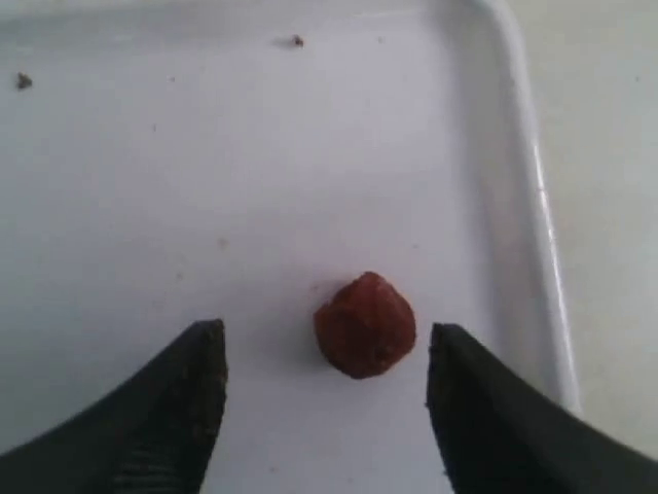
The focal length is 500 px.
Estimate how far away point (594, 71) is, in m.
0.18
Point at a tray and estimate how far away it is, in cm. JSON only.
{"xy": [535, 206], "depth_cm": 16.5}
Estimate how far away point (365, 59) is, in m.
0.17
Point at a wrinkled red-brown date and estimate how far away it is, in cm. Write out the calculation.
Pixel: (365, 324)
Opposite edges: (327, 360), (403, 297)
Size in the image = √((403 - 327)² + (360 - 297)²) = 99 px
Physical size ≈ 2.9 cm
Depth = focal length · physical size / size in the image = 500 · 2.9 / 99 = 14.6 cm
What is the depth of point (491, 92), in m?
0.17
